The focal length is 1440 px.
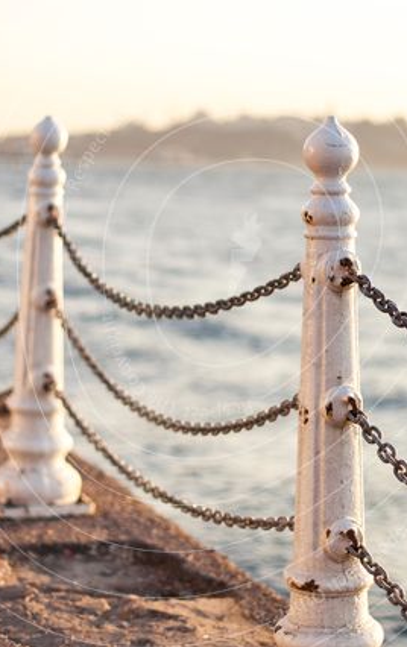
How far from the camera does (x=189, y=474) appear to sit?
9.51m

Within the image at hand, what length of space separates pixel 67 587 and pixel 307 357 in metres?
2.07

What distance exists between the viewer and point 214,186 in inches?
2499

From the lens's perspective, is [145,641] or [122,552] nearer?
[145,641]

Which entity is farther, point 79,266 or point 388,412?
point 388,412

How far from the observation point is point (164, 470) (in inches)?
385

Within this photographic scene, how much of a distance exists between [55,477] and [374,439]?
119 inches

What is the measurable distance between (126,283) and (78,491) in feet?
60.5

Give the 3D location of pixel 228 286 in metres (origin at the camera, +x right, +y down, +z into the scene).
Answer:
(0.46, -0.68, 26.26)

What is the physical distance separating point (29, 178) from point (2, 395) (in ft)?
6.39

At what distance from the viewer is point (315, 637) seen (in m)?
3.99

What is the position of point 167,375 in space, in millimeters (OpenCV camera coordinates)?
(-388, 570, 15709)

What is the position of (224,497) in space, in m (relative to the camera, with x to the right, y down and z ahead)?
(0.13, 1.06, 8.83)

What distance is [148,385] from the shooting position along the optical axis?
1490 cm

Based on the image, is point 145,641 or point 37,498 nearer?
point 145,641

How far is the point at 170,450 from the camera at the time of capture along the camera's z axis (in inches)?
415

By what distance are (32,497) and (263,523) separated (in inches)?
88.1

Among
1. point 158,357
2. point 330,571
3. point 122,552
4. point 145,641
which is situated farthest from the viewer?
point 158,357

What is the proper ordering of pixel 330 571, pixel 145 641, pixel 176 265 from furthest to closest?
pixel 176 265
pixel 145 641
pixel 330 571

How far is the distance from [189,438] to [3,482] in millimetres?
4345

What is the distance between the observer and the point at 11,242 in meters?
30.1

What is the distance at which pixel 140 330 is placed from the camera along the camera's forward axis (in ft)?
62.3

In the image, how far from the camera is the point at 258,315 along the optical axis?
20315 mm
